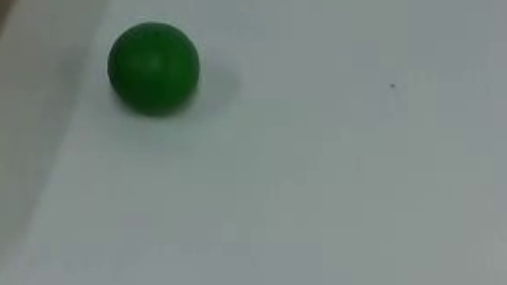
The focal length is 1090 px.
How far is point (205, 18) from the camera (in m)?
0.585
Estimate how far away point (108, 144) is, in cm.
52.4
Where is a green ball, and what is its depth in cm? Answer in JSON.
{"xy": [153, 58], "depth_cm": 51.1}
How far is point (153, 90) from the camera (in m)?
0.515
